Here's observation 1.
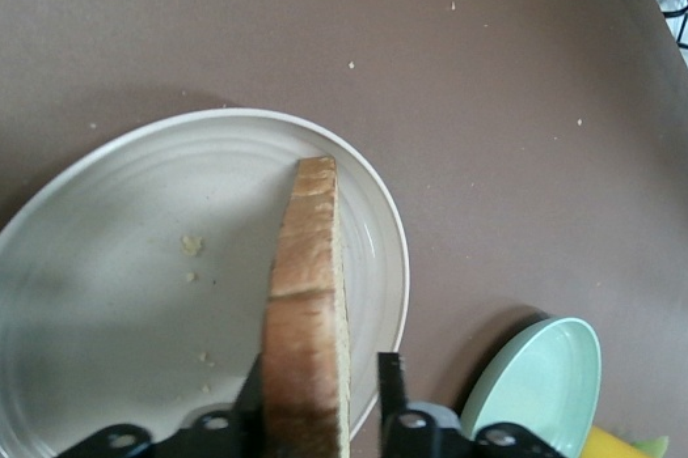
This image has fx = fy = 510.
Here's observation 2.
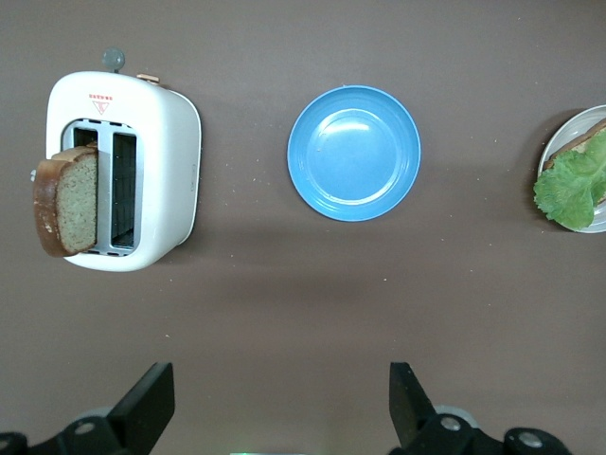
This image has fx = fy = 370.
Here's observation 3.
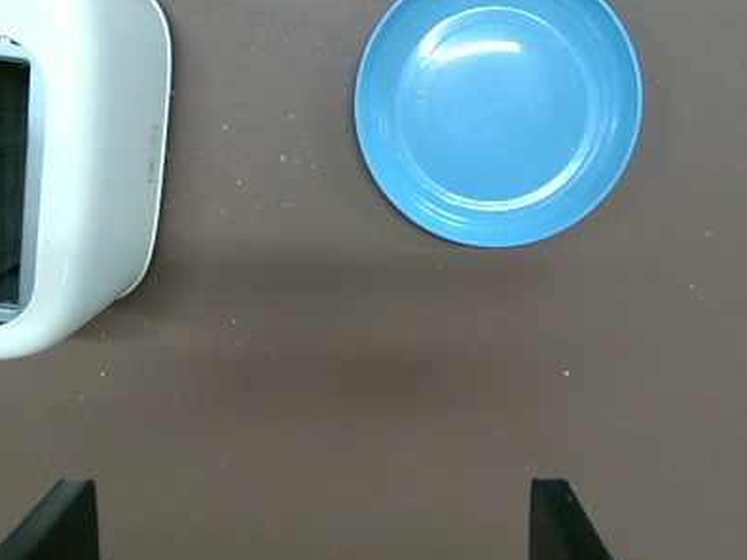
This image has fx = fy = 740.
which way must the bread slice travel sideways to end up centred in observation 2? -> right
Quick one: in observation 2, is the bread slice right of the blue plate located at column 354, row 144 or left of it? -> left
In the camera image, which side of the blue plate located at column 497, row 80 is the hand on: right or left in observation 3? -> left
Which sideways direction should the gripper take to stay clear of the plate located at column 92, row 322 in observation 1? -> right
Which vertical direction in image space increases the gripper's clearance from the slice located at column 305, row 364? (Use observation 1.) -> down
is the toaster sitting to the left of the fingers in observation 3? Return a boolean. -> true
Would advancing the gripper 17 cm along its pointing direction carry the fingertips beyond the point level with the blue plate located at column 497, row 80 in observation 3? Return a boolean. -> false
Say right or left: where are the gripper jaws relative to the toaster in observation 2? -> right
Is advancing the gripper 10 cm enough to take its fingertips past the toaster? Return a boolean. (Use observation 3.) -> false
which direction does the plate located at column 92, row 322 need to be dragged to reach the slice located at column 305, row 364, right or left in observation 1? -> right
